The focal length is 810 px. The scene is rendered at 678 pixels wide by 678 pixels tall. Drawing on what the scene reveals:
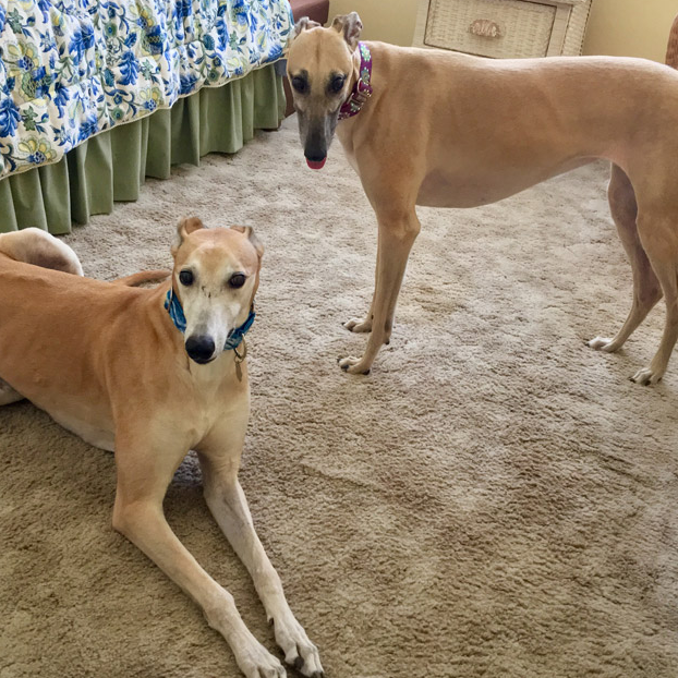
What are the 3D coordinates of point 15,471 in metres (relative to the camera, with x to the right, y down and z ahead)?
(-0.72, 0.29, 1.78)

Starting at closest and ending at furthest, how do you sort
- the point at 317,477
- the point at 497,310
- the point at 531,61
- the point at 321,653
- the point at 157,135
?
1. the point at 321,653
2. the point at 317,477
3. the point at 531,61
4. the point at 497,310
5. the point at 157,135

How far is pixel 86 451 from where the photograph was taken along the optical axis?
185 centimetres

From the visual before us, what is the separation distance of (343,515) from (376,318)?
0.64 meters

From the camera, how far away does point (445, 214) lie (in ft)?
10.9

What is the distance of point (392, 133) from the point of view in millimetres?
2099

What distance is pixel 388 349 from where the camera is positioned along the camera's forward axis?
7.85 feet

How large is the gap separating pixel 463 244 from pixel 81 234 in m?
1.39

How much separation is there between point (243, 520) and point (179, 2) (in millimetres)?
2204

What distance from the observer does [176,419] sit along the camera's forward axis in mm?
1523

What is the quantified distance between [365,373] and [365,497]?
20.3 inches

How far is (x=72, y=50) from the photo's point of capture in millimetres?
2612

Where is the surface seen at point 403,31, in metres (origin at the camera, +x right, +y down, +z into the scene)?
(0.35, -1.67, 4.48)

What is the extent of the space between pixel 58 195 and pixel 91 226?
7.4 inches

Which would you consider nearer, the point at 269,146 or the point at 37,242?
the point at 37,242

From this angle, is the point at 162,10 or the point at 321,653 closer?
the point at 321,653

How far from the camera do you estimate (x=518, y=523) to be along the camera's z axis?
179cm

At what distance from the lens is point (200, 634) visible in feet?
4.74

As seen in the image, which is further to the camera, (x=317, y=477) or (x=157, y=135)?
(x=157, y=135)

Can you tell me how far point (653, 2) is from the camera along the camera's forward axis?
3953mm

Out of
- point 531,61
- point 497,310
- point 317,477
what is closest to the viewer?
point 317,477

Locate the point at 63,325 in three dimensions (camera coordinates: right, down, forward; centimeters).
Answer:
(-59, -3, 173)

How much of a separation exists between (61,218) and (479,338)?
1463 millimetres
